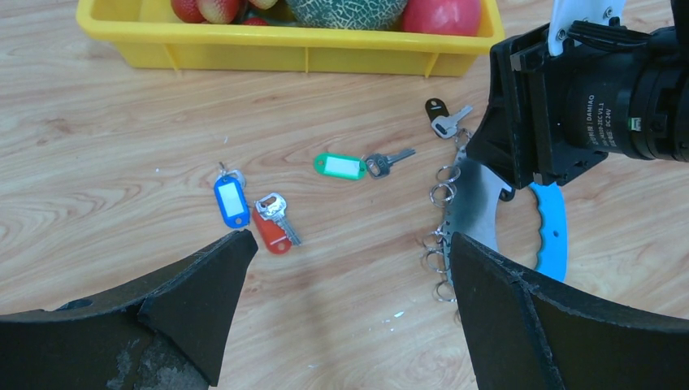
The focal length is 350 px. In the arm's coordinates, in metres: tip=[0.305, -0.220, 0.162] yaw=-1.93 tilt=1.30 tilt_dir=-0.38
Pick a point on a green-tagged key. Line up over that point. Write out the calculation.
Green-tagged key: at (345, 166)
Going straight down, the gripper lands at: (328, 292)
Gap right in the image ≈ 0.010 m
Gap up in the image ≈ 0.112 m
Image right, in the arm's axes = (cos(yaw), sin(yaw)) = (cos(-1.93), sin(-1.93)) = (-0.352, -0.936)
Image up, in the arm's axes = (-sin(yaw), cos(yaw)) = (0.936, -0.352)
Move = gap right × image right + gap up × image up = 0.010 × (-0.352, -0.936) + 0.112 × (0.936, -0.352) = (0.101, -0.049) m
Goal = tip + move = (0.305, -0.220) + (0.101, -0.049) = (0.406, -0.269) m
Distance to move = √(0.101² + (-0.049)²) = 0.112 m
Lined up already (within 0.02 m)? 0.112 ≥ 0.02, so no
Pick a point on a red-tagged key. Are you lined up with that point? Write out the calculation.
Red-tagged key: at (274, 236)
Going straight down, the gripper lands at: (328, 292)
Gap right in the image ≈ -0.048 m
Gap up in the image ≈ 0.044 m
Image right, in the arm's axes = (cos(yaw), sin(yaw)) = (cos(-1.93), sin(-1.93)) = (-0.352, -0.936)
Image up, in the arm's axes = (-sin(yaw), cos(yaw)) = (0.936, -0.352)
Move = gap right × image right + gap up × image up = -0.048 × (-0.352, -0.936) + 0.044 × (0.936, -0.352) = (0.058, 0.029) m
Goal = tip + move = (0.305, -0.220) + (0.058, 0.029) = (0.363, -0.191) m
Distance to move = √(0.058² + 0.029²) = 0.065 m
Lined up (within 0.02 m)? 0.065 ≥ 0.02, so no
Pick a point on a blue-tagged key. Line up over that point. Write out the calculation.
Blue-tagged key: at (231, 198)
Going straight down, the gripper lands at: (328, 292)
Gap right in the image ≈ -0.088 m
Gap up in the image ≈ 0.074 m
Image right, in the arm's axes = (cos(yaw), sin(yaw)) = (cos(-1.93), sin(-1.93)) = (-0.352, -0.936)
Image up, in the arm's axes = (-sin(yaw), cos(yaw)) = (0.936, -0.352)
Move = gap right × image right + gap up × image up = -0.088 × (-0.352, -0.936) + 0.074 × (0.936, -0.352) = (0.100, 0.056) m
Goal = tip + move = (0.305, -0.220) + (0.100, 0.056) = (0.405, -0.164) m
Distance to move = √(0.100² + 0.056²) = 0.115 m
Lined up already (within 0.02 m)? 0.115 ≥ 0.02, so no
